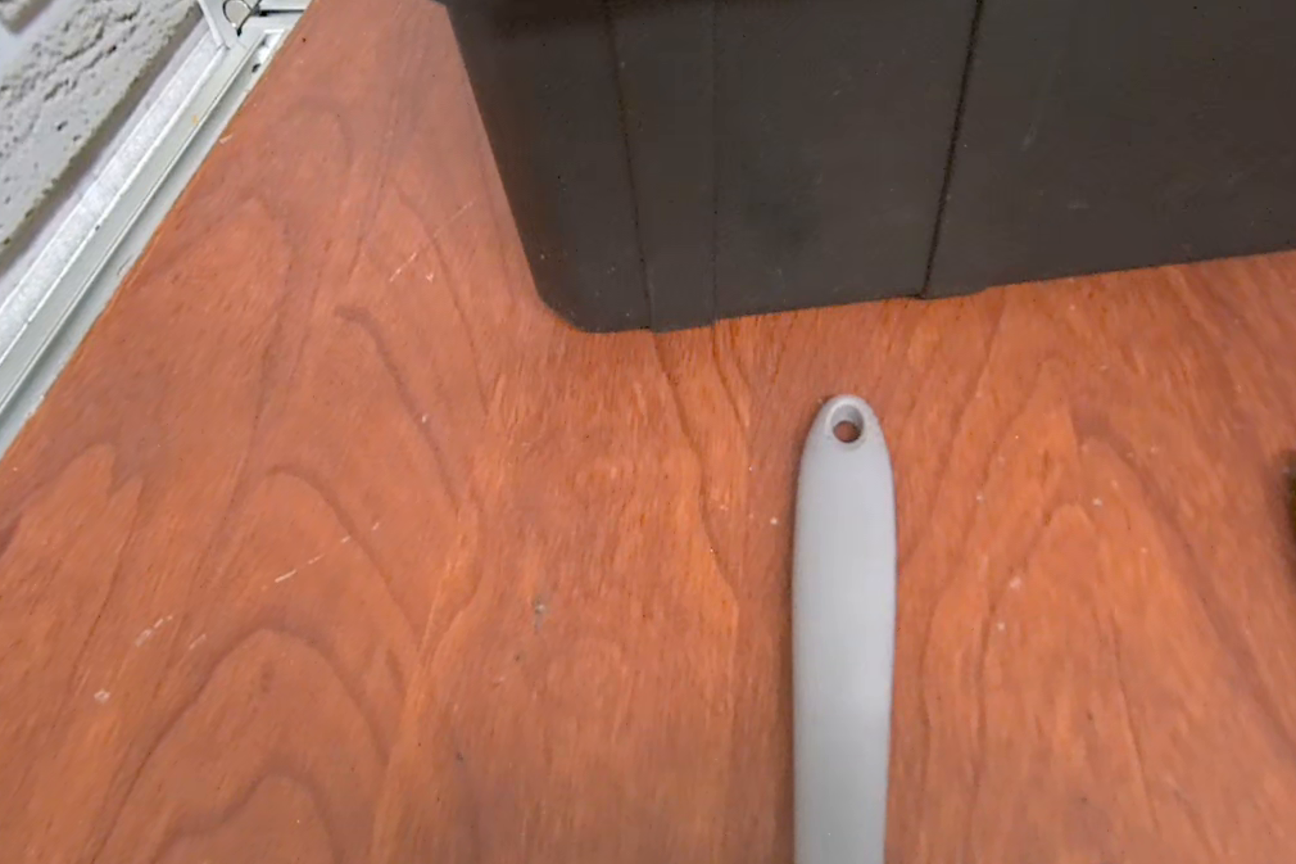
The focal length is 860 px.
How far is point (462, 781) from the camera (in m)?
0.167
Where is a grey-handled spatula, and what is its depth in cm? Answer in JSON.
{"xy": [844, 663], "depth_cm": 16.2}
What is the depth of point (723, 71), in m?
0.159
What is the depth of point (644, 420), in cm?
21.3
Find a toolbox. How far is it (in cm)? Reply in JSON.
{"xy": [1201, 48], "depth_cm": 16.4}
